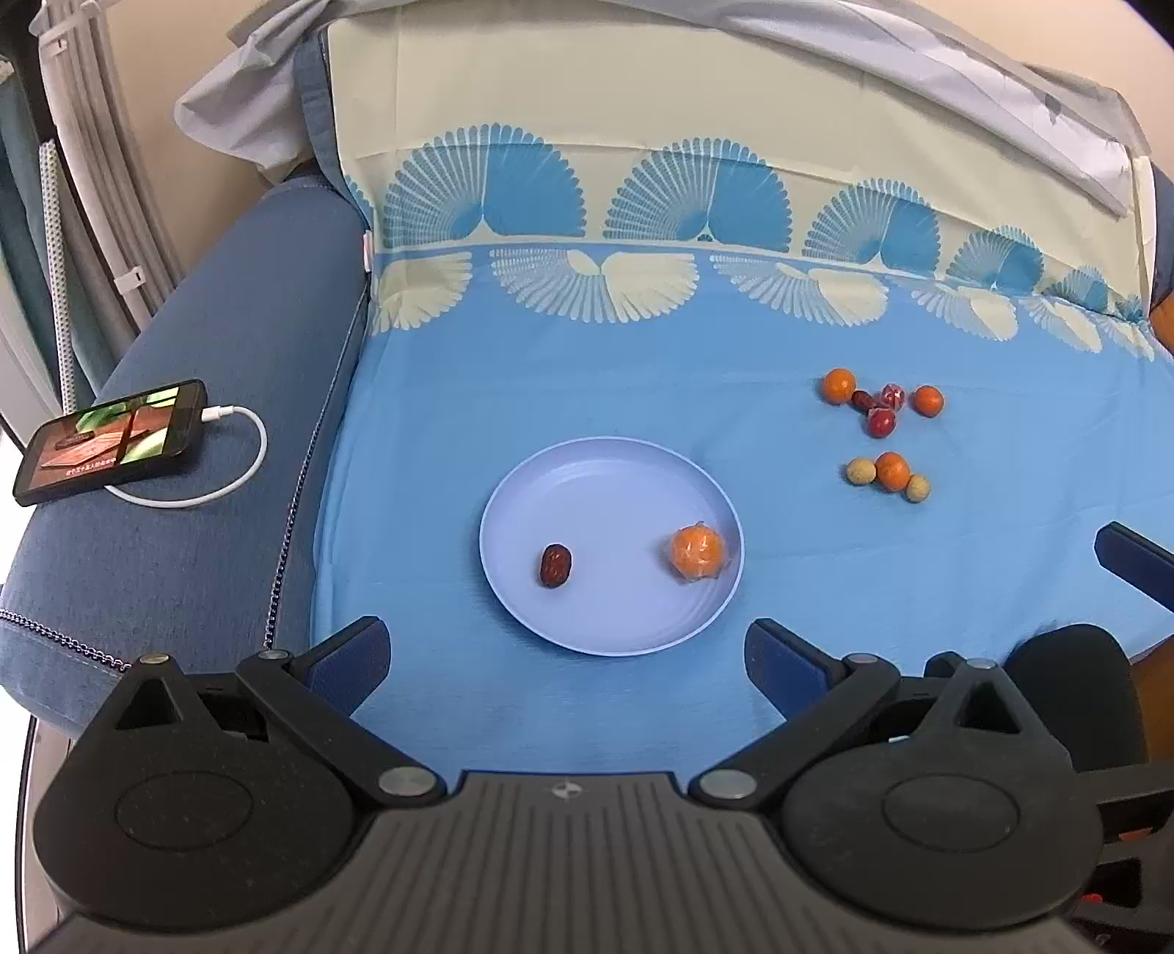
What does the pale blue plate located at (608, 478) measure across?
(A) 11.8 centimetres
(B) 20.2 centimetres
B
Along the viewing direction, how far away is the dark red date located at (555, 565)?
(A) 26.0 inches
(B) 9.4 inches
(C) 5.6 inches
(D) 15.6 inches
D
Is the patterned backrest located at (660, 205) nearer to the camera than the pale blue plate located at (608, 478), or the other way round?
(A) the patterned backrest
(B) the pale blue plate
B
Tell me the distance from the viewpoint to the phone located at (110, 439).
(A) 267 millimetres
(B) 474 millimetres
A
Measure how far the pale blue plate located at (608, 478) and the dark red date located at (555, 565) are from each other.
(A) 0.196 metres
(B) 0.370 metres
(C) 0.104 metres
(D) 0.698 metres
C
